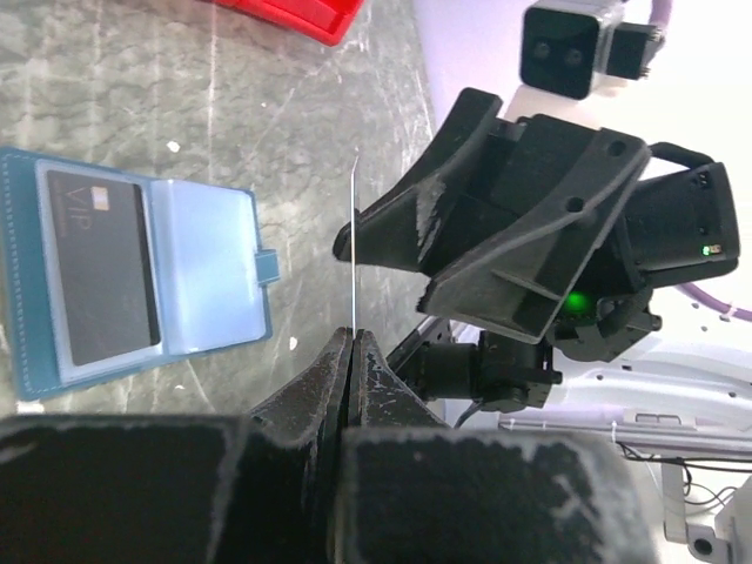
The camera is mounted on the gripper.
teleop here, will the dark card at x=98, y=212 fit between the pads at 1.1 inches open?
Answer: no
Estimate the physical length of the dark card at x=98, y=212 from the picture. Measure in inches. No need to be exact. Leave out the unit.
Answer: 3
